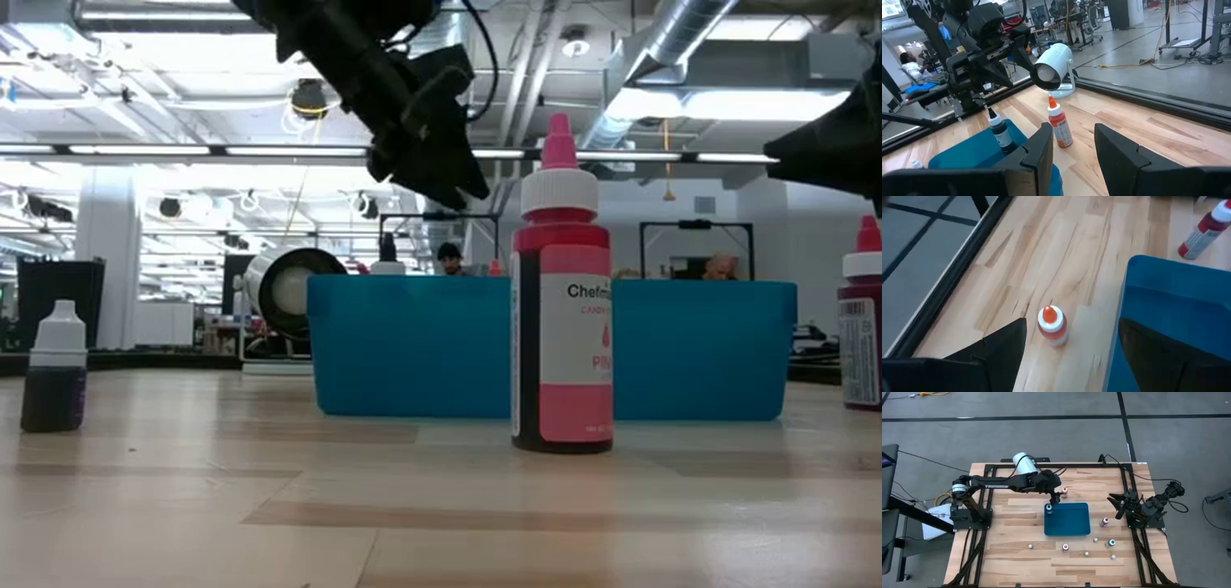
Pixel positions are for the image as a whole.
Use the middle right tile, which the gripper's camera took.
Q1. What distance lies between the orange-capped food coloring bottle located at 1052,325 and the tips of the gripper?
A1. About 3.1 inches.

